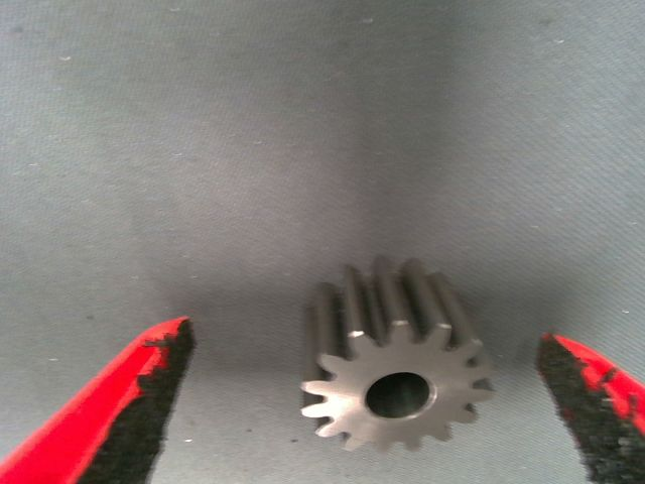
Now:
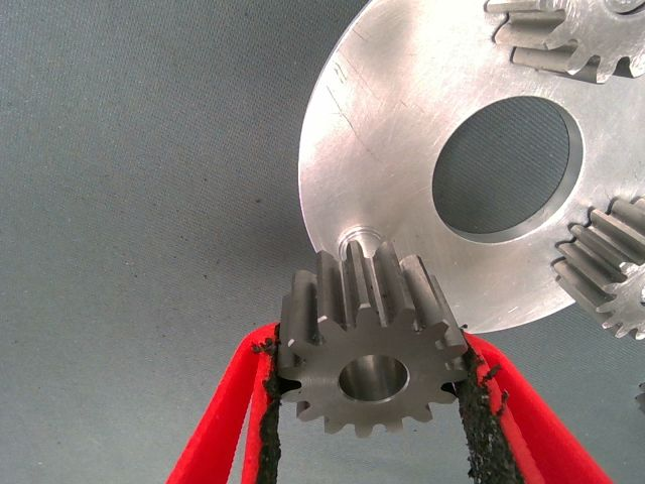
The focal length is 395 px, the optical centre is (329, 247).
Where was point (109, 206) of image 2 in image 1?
out of view
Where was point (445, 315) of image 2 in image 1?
on the gripper
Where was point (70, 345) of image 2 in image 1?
[145, 63]
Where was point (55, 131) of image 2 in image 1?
out of view
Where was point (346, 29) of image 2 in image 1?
out of view
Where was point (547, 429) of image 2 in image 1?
on the gripper
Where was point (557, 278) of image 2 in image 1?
out of view
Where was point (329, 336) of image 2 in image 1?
moved
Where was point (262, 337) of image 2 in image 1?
on the gripper
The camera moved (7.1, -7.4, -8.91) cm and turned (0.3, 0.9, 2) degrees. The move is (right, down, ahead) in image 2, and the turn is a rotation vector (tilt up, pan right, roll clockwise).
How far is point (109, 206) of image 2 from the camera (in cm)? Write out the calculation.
Match in image 1: out of view, so can't triangulate
Depth by eye ≈ 13.4 cm
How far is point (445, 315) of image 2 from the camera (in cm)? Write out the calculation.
Match in image 1: it moves with the camera, so can't triangulate
Depth by eye ≈ 8.2 cm
